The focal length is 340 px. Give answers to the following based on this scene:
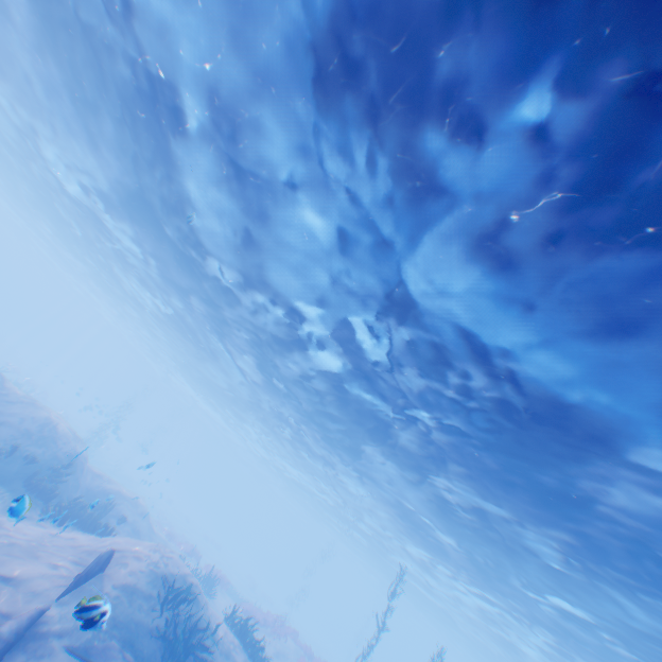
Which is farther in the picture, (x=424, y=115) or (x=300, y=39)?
(x=300, y=39)

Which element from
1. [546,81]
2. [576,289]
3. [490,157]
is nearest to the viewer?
[546,81]

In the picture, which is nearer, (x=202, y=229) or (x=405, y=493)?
(x=202, y=229)

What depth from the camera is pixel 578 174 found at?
549cm

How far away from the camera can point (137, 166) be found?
1502 cm

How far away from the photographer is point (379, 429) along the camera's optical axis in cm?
1692

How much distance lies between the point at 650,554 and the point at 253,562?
7884 cm

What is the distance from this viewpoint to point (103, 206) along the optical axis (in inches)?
852

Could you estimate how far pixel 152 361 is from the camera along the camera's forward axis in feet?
202

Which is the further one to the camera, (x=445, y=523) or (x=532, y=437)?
(x=445, y=523)

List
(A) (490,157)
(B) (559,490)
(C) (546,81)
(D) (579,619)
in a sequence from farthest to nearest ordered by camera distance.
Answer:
(D) (579,619) → (B) (559,490) → (A) (490,157) → (C) (546,81)

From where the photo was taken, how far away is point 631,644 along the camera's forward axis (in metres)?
14.8

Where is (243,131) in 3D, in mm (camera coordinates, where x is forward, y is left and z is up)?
(9539, 2460, 5595)

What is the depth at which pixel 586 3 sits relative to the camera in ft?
14.3

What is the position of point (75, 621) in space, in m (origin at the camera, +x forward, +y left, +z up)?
(8.50, 6.50, -7.39)

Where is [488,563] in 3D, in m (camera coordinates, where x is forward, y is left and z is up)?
(19.49, -9.05, -13.41)

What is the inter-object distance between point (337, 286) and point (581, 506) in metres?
10.5

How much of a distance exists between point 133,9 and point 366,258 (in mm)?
9182

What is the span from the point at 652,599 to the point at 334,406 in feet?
45.6

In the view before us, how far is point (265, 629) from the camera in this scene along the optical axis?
22.5 meters

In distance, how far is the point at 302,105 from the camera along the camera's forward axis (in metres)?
7.83

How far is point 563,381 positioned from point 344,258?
21.5ft

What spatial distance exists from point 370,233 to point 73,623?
41.0ft
